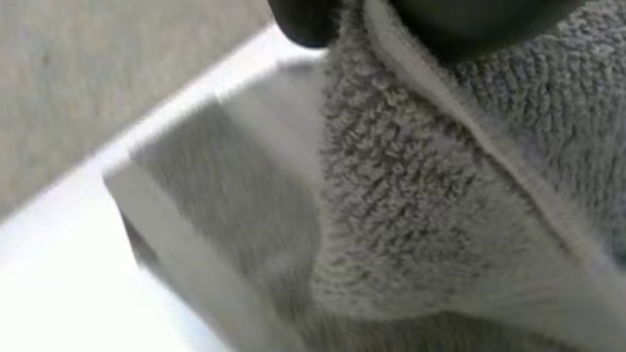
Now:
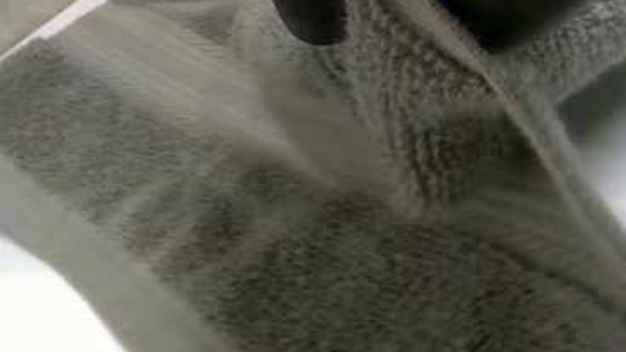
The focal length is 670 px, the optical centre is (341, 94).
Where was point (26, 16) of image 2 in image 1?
[147, 94]
